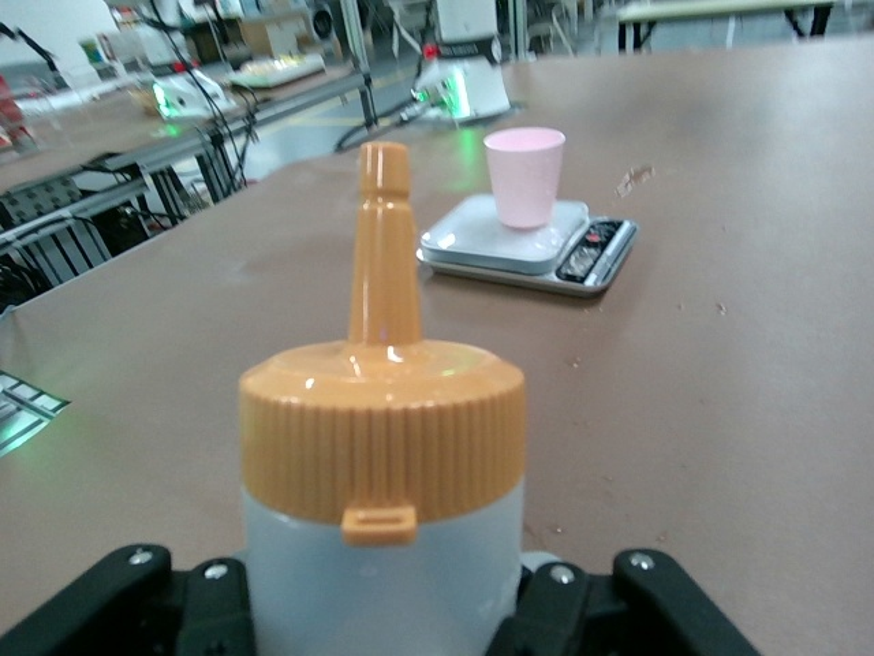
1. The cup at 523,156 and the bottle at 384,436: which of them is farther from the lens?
the cup
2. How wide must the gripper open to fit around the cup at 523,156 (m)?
roughly 0.066 meters
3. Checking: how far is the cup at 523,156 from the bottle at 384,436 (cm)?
roughly 45.3 centimeters
